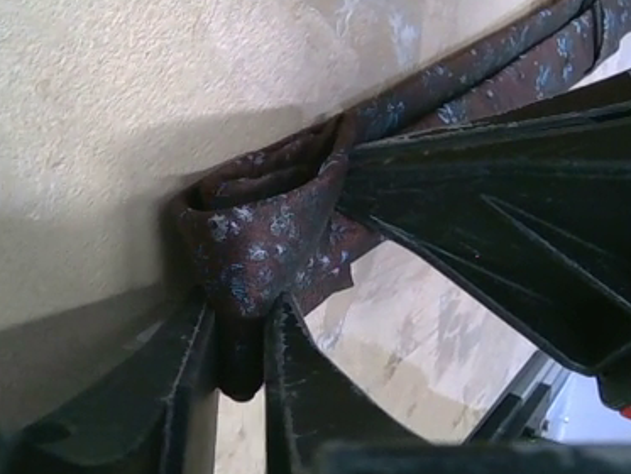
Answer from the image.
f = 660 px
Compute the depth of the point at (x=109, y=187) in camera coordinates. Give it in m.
About 0.123 m from the camera.

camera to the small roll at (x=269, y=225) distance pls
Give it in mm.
The camera is 124 mm from the small roll at (x=269, y=225).

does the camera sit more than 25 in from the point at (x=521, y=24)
No.

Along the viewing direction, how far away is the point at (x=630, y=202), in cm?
It's about 14.9 cm away.

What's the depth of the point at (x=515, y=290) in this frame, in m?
It's about 0.171 m away.

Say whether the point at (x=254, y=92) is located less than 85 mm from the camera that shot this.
No.

